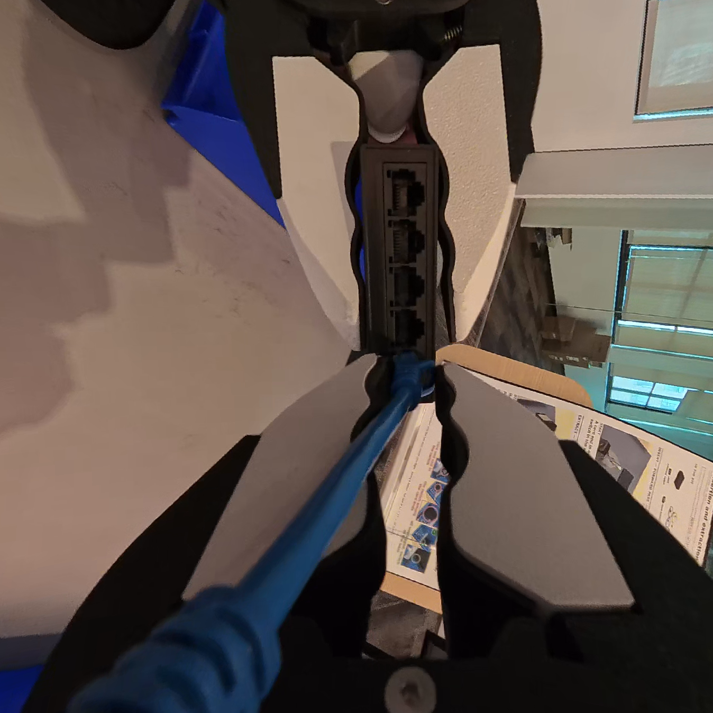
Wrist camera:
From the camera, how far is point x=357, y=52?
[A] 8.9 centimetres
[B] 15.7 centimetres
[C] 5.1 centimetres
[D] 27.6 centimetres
[B] 15.7 centimetres

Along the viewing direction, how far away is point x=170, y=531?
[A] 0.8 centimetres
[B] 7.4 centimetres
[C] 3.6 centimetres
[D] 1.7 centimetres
[B] 7.4 centimetres

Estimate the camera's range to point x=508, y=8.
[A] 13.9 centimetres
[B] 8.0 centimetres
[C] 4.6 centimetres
[A] 13.9 centimetres

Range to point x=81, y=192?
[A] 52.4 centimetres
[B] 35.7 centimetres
[B] 35.7 centimetres

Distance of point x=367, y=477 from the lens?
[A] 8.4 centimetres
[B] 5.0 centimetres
[A] 8.4 centimetres

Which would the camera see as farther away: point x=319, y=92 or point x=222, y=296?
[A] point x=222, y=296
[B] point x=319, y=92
[A] point x=222, y=296

